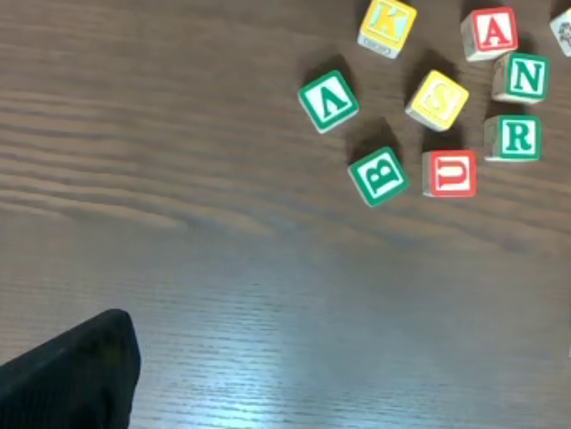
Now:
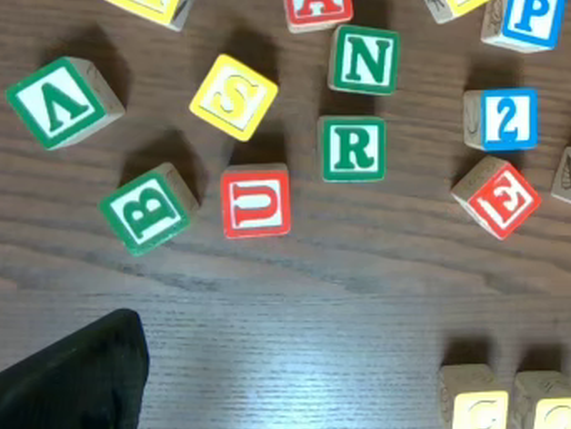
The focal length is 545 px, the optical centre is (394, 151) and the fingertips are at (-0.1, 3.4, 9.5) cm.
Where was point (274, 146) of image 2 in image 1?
[454, 139]
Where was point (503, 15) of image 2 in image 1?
out of view
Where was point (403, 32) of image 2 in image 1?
[549, 59]
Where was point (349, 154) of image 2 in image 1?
[515, 140]
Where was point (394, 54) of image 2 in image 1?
[545, 73]
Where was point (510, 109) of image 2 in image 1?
out of view
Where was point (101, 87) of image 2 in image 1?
[349, 93]
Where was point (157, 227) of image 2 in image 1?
[386, 187]
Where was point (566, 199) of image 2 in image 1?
out of view
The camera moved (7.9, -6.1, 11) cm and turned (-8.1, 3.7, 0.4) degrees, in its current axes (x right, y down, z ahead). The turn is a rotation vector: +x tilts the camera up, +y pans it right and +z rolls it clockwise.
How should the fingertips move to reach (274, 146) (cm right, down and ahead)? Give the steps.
Same point in image 1: (454, 139)
Lens distortion: small
Without the rotation = (454, 139) rotated by (8.1, -3.7, -0.4) degrees = (419, 61)
Disparity in x = 419 - 274 = 145 px
Pixels from centre = 419 - 394 = 25 px
Depth = (focal length * move right - pixels from centre * move ahead) / disparity = (545 * 7.9 - 25 * 11) / 145 = (4305.5 - 275) / 145 = 4030.5 / 145 = 27.8 cm
Right of the camera = (x - centre x) * depth / focal length = (274 - 394) * 27.8 / 545 = -6.1 cm
Down from the camera = (y - centre y) * depth / focal length = (146 - 151) * 27.8 / 545 = -0.3 cm
Offset = (right, down, depth) - fingertips = (-6.1, -0.3, 27.8) - (-0.1, 3.4, 9.5) = (-6.0, -3.7, 18.3) cm
Would the fingertips close on that exact spot? no
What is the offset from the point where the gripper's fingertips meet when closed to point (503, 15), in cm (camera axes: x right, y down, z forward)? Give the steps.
Same point in image 1: out of view, so can't triangulate
Depth ≈ 26.7 cm
Right of the camera = (x - centre x) * depth / focal length = (503 - 394) * 26.7 / 545 = 5.3 cm
Down from the camera = (y - centre y) * depth / focal length = (15 - 151) * 26.7 / 545 = -6.7 cm
Offset = (right, down, depth) - fingertips = (5.3, -6.7, 26.7) - (-0.1, 3.4, 9.5) = (5.4, -10.1, 17.2) cm
Would the fingertips close on that exact spot? no
